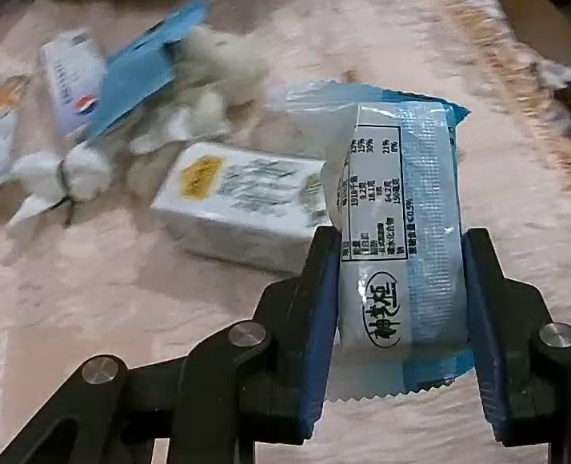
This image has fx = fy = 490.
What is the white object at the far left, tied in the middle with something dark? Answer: A tied-up white bag or wrapper
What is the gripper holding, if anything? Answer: A blue and white packet with printed text
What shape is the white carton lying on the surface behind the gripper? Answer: It is a rectangular box.
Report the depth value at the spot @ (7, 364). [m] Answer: 0.237 meters
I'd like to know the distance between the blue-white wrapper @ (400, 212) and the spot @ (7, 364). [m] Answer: 0.238 meters
